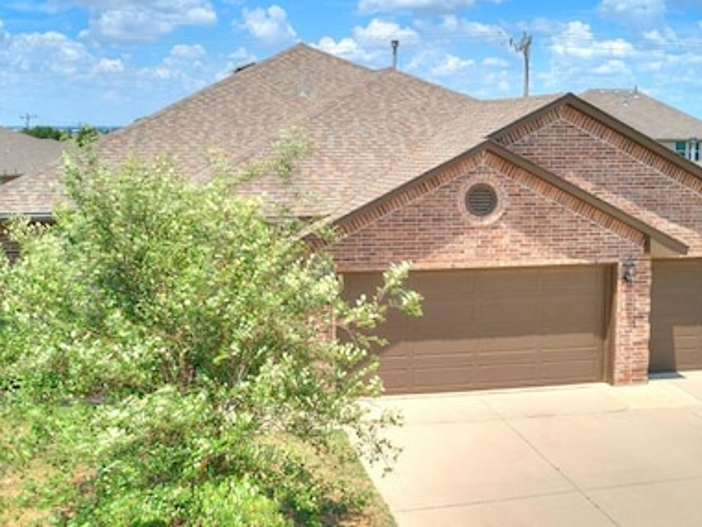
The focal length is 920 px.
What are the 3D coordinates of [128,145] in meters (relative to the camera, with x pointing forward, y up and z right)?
(17.91, 2.27, -4.27)

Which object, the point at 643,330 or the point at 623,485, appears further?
the point at 643,330

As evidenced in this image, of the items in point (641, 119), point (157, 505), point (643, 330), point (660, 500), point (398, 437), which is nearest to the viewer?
point (157, 505)

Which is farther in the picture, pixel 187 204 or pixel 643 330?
pixel 643 330

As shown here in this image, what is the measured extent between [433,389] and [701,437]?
14.8 ft

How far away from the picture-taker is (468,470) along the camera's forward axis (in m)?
12.0

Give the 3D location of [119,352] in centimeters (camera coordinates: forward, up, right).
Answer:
(706, -68, -176)

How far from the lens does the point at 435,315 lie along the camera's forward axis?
613 inches

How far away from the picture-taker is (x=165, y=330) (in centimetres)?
759

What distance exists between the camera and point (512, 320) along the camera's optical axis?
15851mm

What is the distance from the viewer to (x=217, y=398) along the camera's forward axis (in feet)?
24.5

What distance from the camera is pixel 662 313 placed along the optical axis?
16826 mm

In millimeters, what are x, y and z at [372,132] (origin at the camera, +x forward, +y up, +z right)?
(18837, 2681, 444)

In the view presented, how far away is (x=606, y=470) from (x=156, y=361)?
691 centimetres

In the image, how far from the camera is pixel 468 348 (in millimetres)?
15712

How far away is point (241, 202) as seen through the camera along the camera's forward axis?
26.4 ft

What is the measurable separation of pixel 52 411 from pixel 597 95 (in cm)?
5043

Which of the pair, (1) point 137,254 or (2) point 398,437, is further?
(2) point 398,437

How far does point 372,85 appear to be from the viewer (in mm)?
20956

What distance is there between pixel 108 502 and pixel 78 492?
133cm

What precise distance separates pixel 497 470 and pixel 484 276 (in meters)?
4.45

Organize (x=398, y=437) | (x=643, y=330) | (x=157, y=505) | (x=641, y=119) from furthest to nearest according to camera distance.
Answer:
1. (x=641, y=119)
2. (x=643, y=330)
3. (x=398, y=437)
4. (x=157, y=505)

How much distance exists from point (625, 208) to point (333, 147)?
18.6 feet
